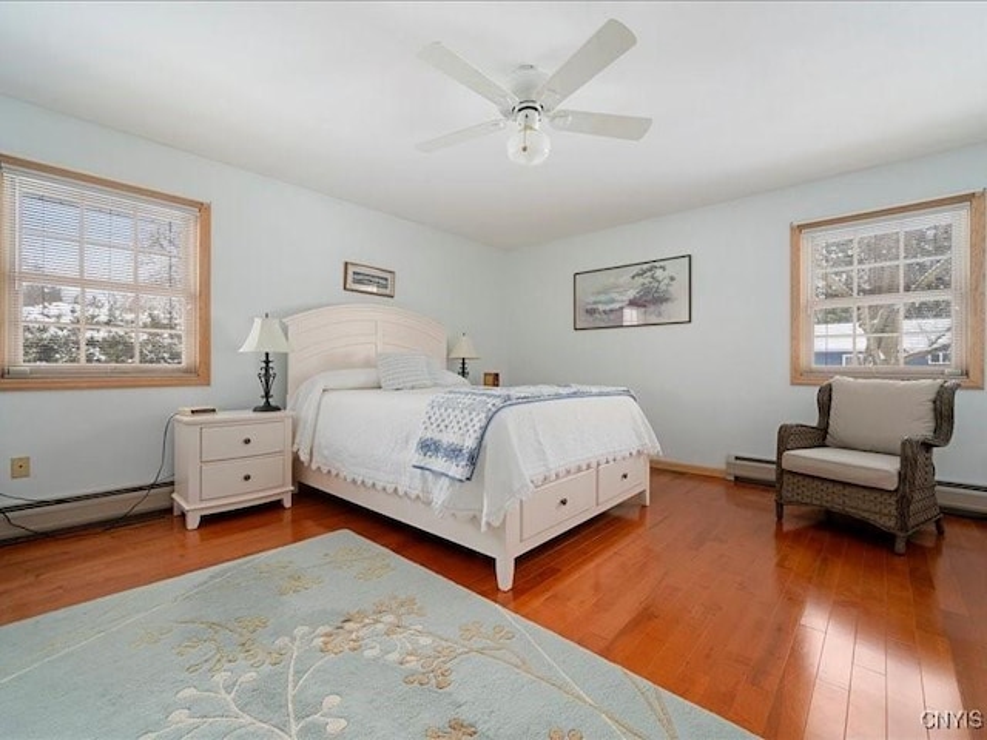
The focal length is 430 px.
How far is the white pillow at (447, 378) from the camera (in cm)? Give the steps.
Edges: (432, 380), (467, 380)
Actual span ≈ 32.1 cm
Span in pixels = 467 − 432 = 35 px
Depth = focal length × actual span / span in pixels = 430 × 32.1 / 35 = 394.4 cm
